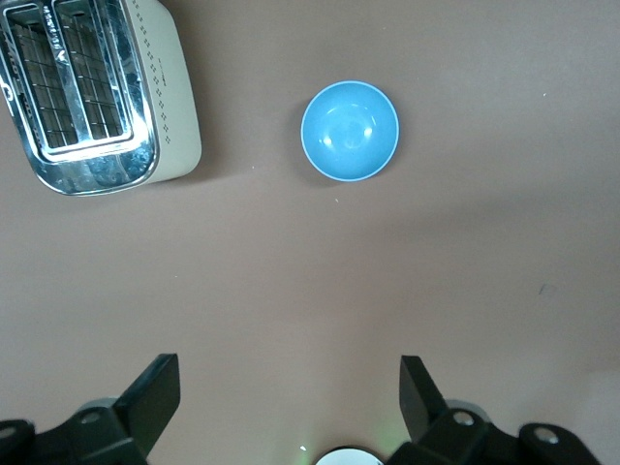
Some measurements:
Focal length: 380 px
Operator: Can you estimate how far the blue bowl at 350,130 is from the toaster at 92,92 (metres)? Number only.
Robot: 0.331
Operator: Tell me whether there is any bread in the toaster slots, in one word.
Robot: No
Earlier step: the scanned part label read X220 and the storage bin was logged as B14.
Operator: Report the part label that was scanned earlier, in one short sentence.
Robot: The scanned part label was X220.
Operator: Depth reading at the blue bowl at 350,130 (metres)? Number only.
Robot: 0.554
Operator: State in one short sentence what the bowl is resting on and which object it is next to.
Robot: The bowl is on the plain grey-beige surface, next to the toaster.
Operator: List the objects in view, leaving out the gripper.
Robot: Toaster, blue bowl, partial white round object
